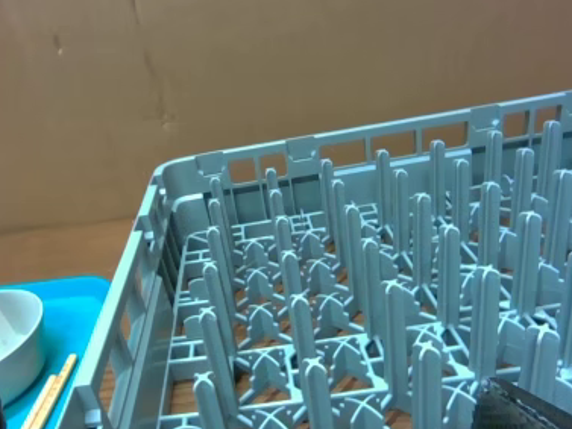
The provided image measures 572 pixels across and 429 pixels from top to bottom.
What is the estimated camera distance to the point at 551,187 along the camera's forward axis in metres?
0.516

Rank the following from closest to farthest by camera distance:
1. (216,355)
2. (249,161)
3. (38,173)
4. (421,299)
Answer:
(216,355) < (421,299) < (249,161) < (38,173)

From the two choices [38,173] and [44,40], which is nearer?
[44,40]

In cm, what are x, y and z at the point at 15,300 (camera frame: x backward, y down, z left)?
(-39.3, 7.3, 22.9)

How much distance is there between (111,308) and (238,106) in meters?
0.367

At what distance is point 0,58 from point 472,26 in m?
0.542

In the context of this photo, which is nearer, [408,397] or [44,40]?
[408,397]

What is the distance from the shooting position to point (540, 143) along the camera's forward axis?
542 mm

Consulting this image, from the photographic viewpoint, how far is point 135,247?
33.2 cm

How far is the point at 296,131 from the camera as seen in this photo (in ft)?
1.969

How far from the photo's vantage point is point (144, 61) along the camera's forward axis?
1.846ft

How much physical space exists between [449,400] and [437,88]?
0.393 metres

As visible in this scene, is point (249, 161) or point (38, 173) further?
point (38, 173)

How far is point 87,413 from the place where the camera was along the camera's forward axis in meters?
0.227

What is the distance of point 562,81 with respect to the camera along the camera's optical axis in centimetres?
57.8

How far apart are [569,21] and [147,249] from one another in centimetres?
50.0

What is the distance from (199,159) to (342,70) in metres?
0.197

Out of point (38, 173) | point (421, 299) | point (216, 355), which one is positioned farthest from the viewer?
point (38, 173)

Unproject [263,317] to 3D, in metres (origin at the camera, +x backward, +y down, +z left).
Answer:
(-0.387, 0.081, 0.019)

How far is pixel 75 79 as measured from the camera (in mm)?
570

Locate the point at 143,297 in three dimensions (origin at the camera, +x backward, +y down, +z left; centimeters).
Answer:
(-33.8, 5.9, 10.1)

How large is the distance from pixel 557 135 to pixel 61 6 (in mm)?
544

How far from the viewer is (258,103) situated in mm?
585
